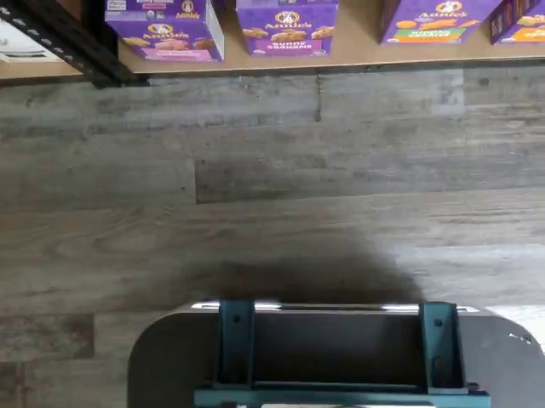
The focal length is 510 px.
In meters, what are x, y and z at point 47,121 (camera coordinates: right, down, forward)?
(-0.444, -0.176, 0.988)

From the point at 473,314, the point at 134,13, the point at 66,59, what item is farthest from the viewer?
the point at 66,59

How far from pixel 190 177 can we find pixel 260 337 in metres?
0.436

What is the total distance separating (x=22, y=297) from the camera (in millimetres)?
977

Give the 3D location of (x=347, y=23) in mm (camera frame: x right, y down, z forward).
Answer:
(118, -329, 894)

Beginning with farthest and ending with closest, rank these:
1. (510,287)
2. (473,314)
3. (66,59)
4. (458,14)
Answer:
(510,287), (66,59), (458,14), (473,314)

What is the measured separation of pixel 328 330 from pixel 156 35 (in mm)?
486

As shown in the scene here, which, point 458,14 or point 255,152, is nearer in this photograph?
point 458,14

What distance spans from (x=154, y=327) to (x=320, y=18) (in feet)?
1.572

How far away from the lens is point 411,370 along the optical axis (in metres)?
0.608

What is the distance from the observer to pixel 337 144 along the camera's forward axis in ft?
3.139

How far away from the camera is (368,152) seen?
954 millimetres

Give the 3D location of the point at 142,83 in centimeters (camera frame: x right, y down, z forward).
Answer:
(-25.7, -24.3, 96.7)

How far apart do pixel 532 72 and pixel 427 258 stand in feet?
1.291

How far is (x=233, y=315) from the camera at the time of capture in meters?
0.605

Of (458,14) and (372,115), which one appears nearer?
(458,14)

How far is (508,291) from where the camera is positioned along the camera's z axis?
932mm

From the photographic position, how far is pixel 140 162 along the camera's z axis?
0.975 m

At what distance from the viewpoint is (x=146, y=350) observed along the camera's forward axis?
24.60 inches

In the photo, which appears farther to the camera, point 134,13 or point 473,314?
point 134,13

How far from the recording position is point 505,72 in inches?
37.46

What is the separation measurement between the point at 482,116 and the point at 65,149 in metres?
0.782

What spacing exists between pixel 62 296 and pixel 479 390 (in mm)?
742
